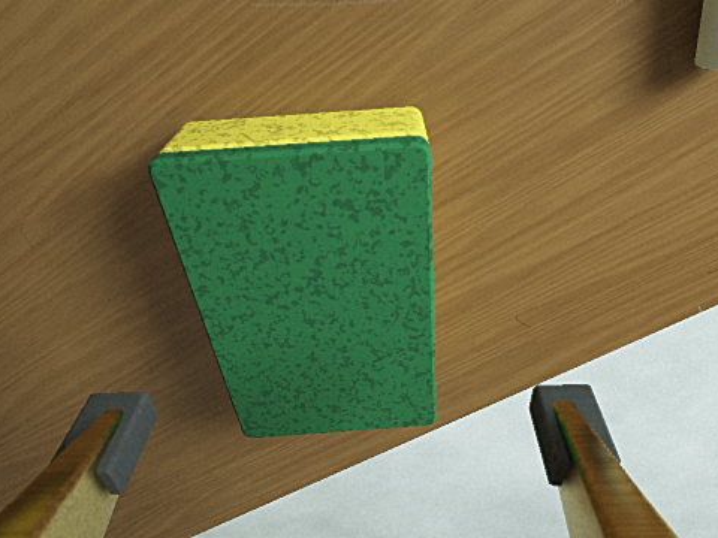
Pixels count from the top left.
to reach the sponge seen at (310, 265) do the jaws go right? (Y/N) N
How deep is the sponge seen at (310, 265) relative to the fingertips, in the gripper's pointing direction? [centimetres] 4.3 cm
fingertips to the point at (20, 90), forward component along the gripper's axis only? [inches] 2.7 in
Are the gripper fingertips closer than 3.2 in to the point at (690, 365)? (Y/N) N
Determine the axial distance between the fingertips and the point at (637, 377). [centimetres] 7.5 cm
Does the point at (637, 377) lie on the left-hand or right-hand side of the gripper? right
